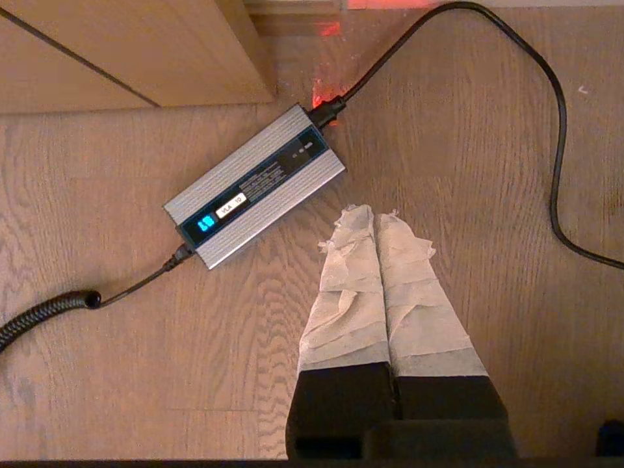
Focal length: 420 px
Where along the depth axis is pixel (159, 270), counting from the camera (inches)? Roughly 22.6 inches.
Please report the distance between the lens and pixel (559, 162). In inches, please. I'd estimate 21.3 inches.
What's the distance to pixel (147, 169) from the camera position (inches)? I'd estimate 23.7 inches.
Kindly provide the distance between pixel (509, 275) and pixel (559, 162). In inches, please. ~6.3 inches
